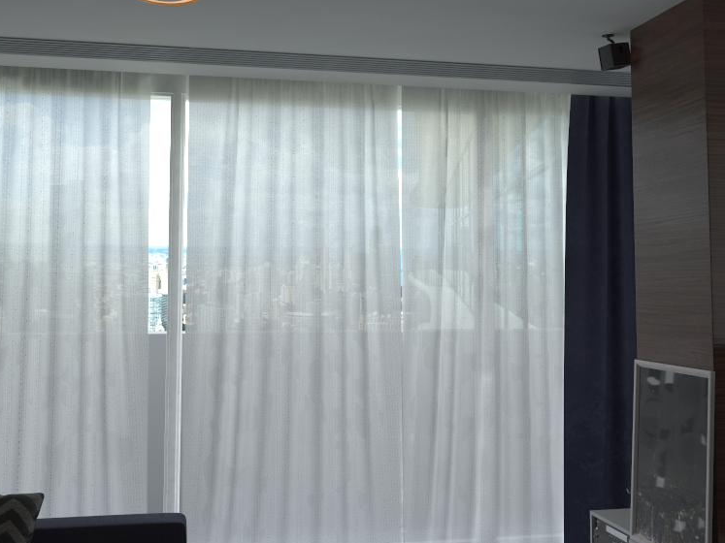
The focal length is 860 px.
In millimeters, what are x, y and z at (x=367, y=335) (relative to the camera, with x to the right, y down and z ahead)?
(24, 330, 4441)

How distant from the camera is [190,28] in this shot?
11.4ft

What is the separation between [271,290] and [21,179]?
1.35m

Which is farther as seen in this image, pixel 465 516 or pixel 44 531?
pixel 465 516

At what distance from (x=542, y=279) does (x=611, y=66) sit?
56.8 inches

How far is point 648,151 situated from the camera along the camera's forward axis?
11.1ft

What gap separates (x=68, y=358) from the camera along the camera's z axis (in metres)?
4.22

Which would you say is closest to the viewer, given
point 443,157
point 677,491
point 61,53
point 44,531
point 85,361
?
point 677,491

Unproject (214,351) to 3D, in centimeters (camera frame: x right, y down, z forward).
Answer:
(-74, 40, 429)

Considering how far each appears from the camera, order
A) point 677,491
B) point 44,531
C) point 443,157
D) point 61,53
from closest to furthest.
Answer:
point 677,491 → point 44,531 → point 61,53 → point 443,157

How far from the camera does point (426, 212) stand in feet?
15.1

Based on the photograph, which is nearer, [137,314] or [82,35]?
[82,35]

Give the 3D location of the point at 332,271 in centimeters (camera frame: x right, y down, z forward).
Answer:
(-16, 0, 447)

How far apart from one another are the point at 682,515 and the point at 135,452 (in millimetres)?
2522

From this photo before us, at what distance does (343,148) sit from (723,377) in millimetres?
2206

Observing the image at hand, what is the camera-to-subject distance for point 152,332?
4.39 meters

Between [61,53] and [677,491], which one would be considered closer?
[677,491]

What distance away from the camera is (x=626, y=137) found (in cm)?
480

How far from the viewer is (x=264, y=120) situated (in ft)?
14.4

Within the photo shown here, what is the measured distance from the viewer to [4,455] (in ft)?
13.6

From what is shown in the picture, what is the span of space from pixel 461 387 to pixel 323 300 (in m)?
0.89

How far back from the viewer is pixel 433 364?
4.49 m

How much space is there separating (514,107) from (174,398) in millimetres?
2371
